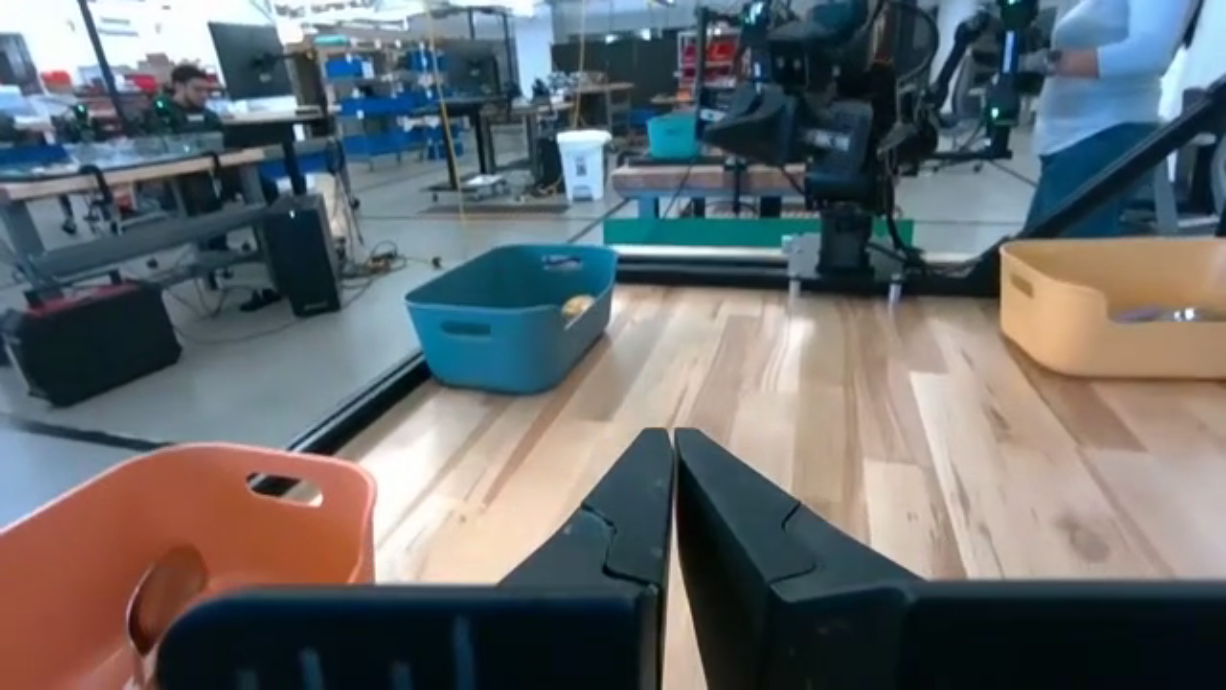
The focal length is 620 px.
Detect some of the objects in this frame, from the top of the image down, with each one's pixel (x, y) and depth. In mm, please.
- black monitor: [251, 58]; 3608 mm
- blue storage bin: [416, 60]; 4833 mm
- blue storage bin: [338, 68]; 4642 mm
- white bucket: [581, 152]; 5152 mm
- black computer tower: [548, 171]; 5523 mm
- black computer tower: [297, 246]; 3328 mm
- yellow plastic bin: [1064, 303]; 475 mm
- blue storage bin: [493, 322]; 485 mm
- black toolbox: [68, 351]; 2511 mm
- orange plastic bin: [69, 572]; 277 mm

